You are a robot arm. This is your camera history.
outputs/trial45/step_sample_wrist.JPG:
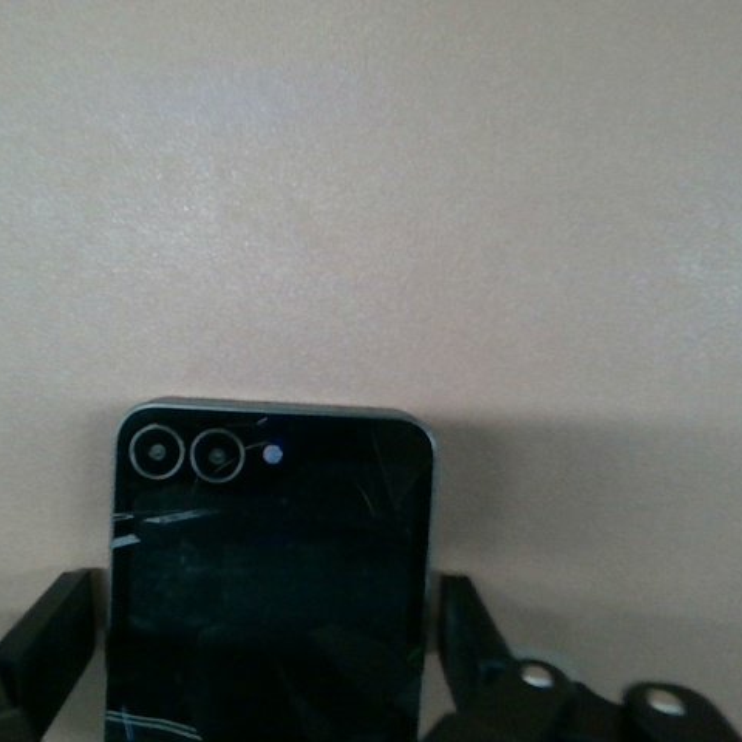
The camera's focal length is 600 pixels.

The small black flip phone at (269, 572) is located 3.5 centimeters from the end effector's fingertips.
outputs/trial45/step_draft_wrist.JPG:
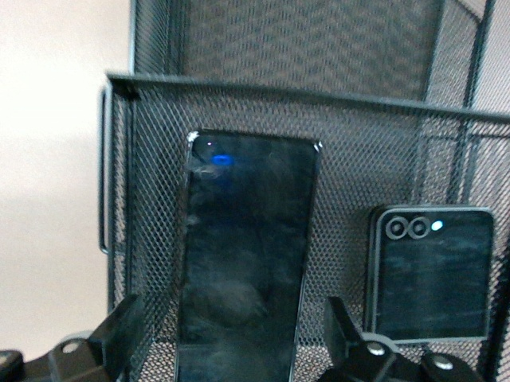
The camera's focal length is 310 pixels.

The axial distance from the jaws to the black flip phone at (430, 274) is 1.4 centimeters.
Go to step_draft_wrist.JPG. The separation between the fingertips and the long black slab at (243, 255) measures 2.6 centimeters.
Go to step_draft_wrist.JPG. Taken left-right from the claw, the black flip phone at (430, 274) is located 11.2 centimeters right.
